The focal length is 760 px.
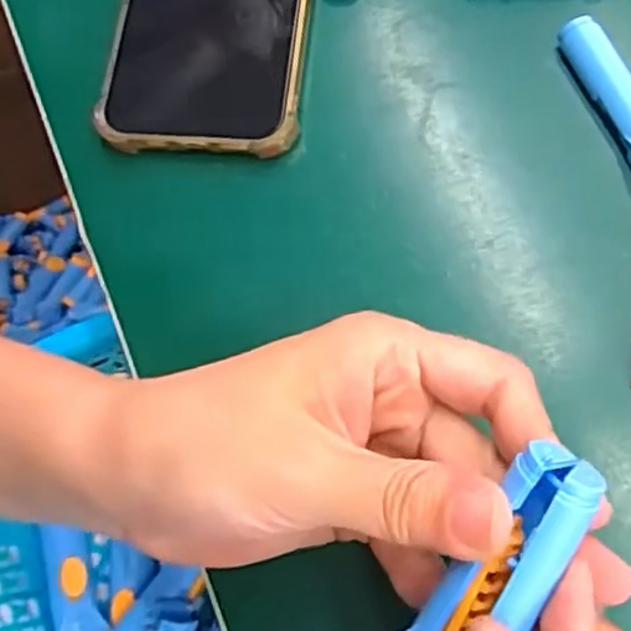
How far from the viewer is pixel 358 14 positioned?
1.020ft

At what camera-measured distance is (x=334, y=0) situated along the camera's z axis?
31.3cm

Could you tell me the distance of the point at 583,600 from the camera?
165 millimetres

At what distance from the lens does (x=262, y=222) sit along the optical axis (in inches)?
11.68

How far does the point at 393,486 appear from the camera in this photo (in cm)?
18.0

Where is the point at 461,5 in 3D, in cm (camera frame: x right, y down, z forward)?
(6.1, -13.0, 30.3)

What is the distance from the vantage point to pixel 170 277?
11.89 inches

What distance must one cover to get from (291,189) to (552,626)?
18.8 centimetres

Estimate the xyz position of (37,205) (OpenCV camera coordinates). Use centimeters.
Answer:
(-32.0, -13.7, 99.4)

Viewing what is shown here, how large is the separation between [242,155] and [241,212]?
2.3 centimetres

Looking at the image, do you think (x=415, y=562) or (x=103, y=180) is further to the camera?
(x=103, y=180)

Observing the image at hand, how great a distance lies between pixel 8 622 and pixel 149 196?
192 mm

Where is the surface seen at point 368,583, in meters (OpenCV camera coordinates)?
(0.019, 0.084, 0.253)

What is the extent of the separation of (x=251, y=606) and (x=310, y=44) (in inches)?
8.27

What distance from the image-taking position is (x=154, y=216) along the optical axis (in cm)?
30.3

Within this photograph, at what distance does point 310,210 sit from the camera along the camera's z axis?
0.963 ft

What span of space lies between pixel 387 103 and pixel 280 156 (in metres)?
0.047

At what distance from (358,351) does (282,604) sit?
0.337ft

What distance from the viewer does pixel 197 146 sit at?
300 mm
